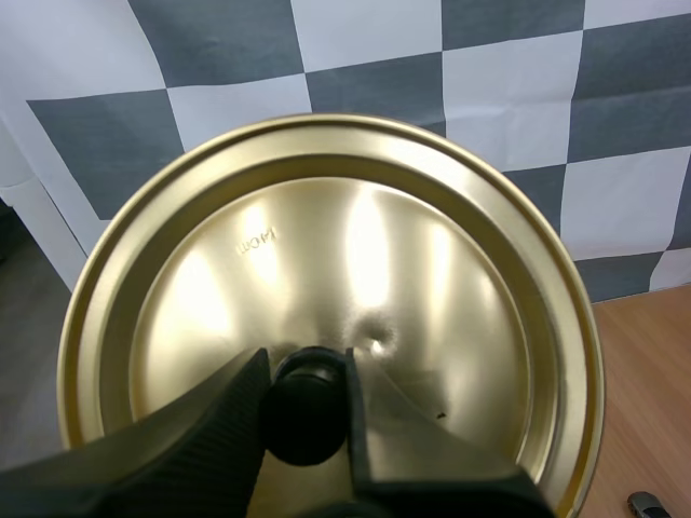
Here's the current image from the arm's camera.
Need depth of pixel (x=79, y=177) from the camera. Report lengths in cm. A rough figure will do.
Approx. 52 cm
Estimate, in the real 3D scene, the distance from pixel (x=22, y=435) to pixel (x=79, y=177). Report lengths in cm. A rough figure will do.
Approx. 147 cm
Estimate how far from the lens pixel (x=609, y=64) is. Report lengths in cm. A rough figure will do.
Approx. 48 cm
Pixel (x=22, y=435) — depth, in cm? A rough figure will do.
Approx. 148 cm
